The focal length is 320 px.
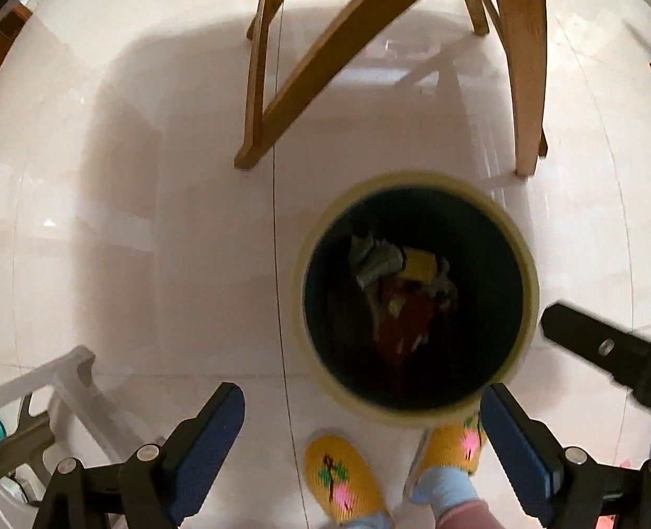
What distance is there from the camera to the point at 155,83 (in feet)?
1.897

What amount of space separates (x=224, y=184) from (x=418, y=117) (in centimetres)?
36.9

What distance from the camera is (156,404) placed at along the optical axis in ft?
1.685

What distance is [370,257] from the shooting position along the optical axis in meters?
0.397

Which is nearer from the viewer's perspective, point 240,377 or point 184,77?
point 240,377

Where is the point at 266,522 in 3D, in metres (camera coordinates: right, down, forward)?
(-0.134, 0.502, 0.483)

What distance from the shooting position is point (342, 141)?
0.537m

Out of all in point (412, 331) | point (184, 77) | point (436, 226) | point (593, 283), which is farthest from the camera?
point (184, 77)

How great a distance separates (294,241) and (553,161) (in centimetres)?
54.4

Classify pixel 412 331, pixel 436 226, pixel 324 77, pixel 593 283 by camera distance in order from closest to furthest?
pixel 324 77, pixel 436 226, pixel 412 331, pixel 593 283

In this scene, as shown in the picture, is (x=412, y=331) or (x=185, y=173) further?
(x=185, y=173)

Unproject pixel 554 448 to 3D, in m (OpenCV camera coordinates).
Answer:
(0.062, 0.049, 0.061)

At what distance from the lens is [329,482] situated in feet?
1.435

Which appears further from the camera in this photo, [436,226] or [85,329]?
[85,329]

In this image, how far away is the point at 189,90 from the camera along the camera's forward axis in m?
0.569

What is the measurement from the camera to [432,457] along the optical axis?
44.6 centimetres

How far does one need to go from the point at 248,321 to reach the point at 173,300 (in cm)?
14.7

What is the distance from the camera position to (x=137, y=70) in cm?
58.8

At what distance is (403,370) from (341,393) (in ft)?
0.649

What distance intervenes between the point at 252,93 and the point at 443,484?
2.142 ft

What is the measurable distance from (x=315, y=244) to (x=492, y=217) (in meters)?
0.173

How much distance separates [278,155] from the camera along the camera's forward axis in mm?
540

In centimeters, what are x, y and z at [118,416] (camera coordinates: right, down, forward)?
(-43.1, 28.8, 50.3)
